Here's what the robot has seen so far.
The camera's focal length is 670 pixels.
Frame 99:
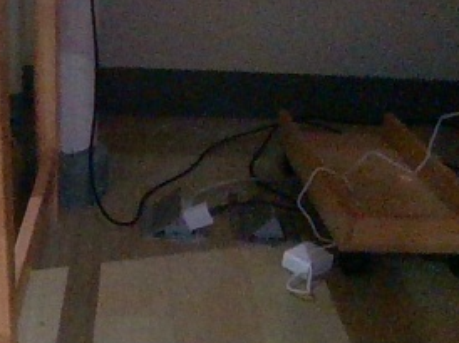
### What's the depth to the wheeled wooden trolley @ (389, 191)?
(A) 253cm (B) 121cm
(B) 121cm

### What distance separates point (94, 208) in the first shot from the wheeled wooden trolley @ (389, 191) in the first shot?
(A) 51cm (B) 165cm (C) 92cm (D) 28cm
(A) 51cm

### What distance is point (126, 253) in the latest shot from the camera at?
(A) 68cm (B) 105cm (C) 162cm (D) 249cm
(B) 105cm

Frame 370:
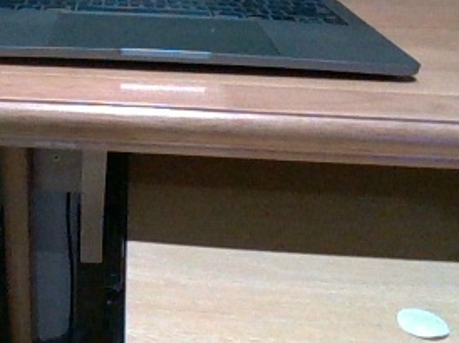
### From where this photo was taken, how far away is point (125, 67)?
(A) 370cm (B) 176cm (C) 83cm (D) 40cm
(D) 40cm

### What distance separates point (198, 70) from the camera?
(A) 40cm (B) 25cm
(A) 40cm

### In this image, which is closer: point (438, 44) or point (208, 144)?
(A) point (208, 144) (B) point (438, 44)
(A) point (208, 144)

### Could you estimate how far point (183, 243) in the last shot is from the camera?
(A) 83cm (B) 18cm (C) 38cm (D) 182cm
(C) 38cm

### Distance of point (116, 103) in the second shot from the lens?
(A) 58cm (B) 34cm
(B) 34cm

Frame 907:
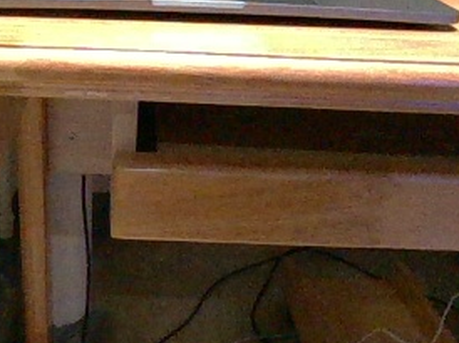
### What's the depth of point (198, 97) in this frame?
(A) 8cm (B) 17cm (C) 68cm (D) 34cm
(D) 34cm

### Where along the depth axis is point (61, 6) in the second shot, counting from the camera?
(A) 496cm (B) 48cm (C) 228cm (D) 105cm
(B) 48cm

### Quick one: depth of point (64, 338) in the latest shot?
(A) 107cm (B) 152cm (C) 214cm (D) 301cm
(A) 107cm

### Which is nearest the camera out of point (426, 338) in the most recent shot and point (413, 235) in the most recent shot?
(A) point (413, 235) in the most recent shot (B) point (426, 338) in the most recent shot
(A) point (413, 235) in the most recent shot

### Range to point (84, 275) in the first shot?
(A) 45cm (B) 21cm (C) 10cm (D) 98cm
(D) 98cm

